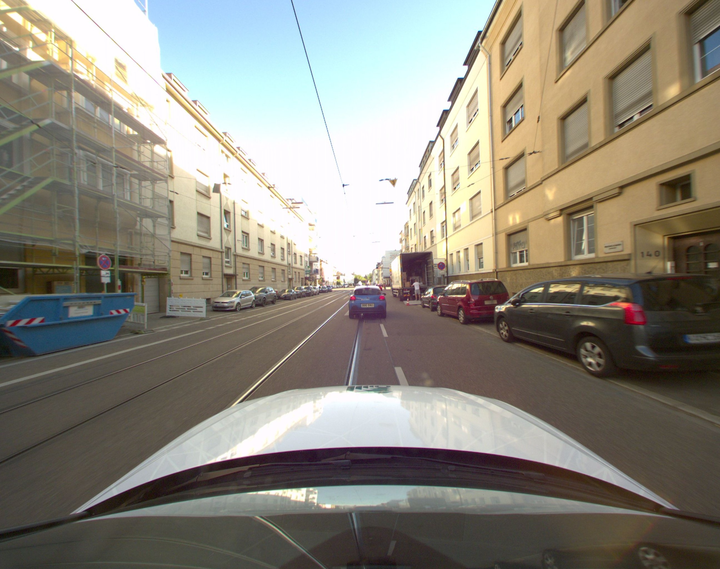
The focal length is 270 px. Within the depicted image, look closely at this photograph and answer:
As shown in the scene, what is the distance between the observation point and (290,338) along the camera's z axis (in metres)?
7.76

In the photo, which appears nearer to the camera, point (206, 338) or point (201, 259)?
point (206, 338)

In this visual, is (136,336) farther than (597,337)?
Yes

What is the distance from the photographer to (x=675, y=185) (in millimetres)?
6797

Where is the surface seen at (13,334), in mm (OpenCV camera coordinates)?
(-8489, 1225, 6497)

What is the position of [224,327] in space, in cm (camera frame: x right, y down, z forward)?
(-552, 173, 1058)

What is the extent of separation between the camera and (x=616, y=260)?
798 centimetres

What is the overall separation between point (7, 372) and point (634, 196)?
15335mm

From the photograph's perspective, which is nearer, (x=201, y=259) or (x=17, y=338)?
(x=17, y=338)

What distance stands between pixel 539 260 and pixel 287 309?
14.1 meters

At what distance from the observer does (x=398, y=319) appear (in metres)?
11.4

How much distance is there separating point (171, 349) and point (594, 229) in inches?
509

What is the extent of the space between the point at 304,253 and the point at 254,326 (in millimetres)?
45016

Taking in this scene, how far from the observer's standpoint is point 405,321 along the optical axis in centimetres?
1085

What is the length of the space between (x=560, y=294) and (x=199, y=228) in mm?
23059

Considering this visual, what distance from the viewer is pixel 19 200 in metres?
8.41

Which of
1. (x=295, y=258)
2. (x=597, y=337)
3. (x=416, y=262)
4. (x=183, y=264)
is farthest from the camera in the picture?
(x=295, y=258)

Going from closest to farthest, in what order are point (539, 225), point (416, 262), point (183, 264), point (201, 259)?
point (539, 225) < point (183, 264) < point (201, 259) < point (416, 262)

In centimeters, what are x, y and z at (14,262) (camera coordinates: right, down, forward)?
(-1263, -73, 970)

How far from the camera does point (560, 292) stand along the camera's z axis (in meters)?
5.44

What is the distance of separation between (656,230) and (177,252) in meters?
22.9

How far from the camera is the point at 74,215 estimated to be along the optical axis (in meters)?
11.2

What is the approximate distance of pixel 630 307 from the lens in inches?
155
